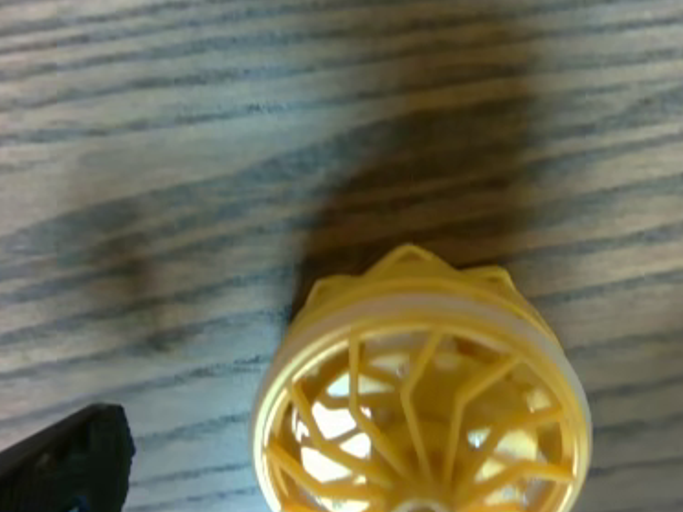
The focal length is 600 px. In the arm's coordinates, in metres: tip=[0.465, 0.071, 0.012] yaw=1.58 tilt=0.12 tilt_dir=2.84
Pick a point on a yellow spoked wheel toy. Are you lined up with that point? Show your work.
Yellow spoked wheel toy: pixel (419, 426)
Where the gripper would land: (402, 440)
Error right in the picture ~ 0.002 m
Error up in the picture ~ 0.011 m
Picture right, in the arm's axes = (cos(yaw), sin(yaw)) = (cos(1.58), sin(1.58)) = (-0.009, 1.000)
Picture up, in the arm's axes = (-sin(yaw), cos(yaw)) = (-1.000, -0.009)
Move = error right * picture right + error up * picture up = 0.002 * (-0.009, 1.000) + 0.011 * (-1.000, -0.009) = (-0.011, 0.002) m
Target = tip + move = (0.465, 0.071) + (-0.011, 0.002) = (0.454, 0.073) m
Length of the move = sqrt((-0.011)**2 + 0.002**2) = 0.011 m
Lined up (within 0.02 m)? 0.011 < 0.02, so yes
